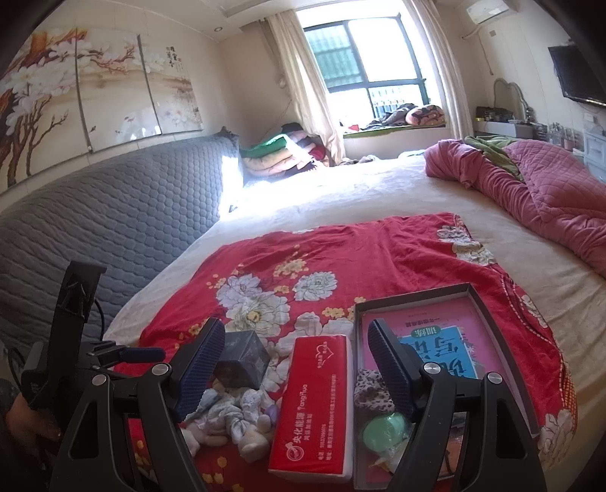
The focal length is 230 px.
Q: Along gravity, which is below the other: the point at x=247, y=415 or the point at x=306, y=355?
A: point at x=247, y=415
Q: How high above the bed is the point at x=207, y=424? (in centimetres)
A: 2.8
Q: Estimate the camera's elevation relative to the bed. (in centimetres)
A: 31.1
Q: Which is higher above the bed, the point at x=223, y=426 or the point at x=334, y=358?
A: point at x=334, y=358
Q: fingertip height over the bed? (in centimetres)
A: 21.8
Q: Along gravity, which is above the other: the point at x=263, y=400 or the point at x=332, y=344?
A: point at x=332, y=344
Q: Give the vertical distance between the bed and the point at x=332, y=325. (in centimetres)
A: 0.0
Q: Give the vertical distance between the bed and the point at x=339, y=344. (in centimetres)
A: 8.2
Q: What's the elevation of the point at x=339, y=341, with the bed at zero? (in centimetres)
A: 8.2
